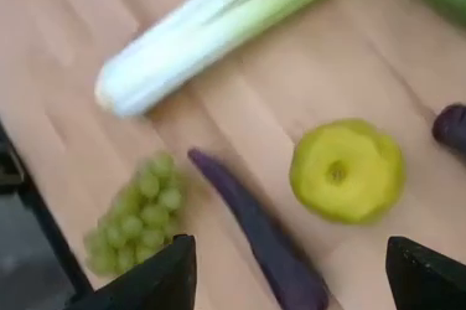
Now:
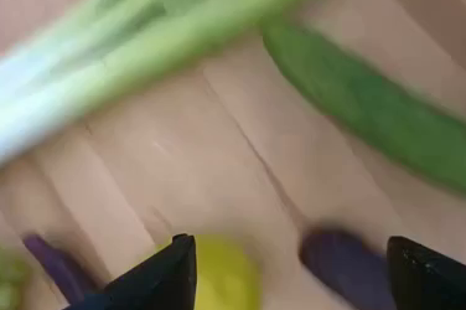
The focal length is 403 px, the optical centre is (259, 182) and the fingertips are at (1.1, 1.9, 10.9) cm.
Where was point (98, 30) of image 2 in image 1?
out of view
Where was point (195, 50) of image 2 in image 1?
out of view
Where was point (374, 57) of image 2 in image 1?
out of view
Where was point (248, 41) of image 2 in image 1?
out of view
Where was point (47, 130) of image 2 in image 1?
[212, 59]
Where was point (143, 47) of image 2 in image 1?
out of view
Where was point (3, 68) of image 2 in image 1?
[181, 14]
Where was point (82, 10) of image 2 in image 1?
out of view
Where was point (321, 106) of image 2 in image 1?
[446, 5]
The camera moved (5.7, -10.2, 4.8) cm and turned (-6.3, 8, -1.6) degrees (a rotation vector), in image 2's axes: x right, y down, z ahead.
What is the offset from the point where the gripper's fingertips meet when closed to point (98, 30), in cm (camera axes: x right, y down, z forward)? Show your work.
In image 1: out of view, so can't triangulate
Depth ~ 23.5 cm
Right of the camera ~ -9.5 cm
Down from the camera ~ -9.0 cm
From the fingertips = (right, down, depth) - fingertips = (-9.5, -9.0, 23.5) - (1.1, 1.9, 10.9) = (-10.6, -10.9, 12.6) cm
Between the fingers? no
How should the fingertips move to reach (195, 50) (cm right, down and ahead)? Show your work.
In image 1: out of view, so can't triangulate
Depth ~ 23.5 cm
Right of the camera = (x - centre x) * depth / focal length = (195 - 259) * 23.5 / 403 = -3.7 cm
Down from the camera = (y - centre y) * depth / focal length = (50 - 182) * 23.5 / 403 = -7.7 cm
From the fingertips = (right, down, depth) - fingertips = (-3.7, -7.7, 23.5) - (1.1, 1.9, 10.9) = (-4.8, -9.6, 12.6) cm
Between the fingers? no
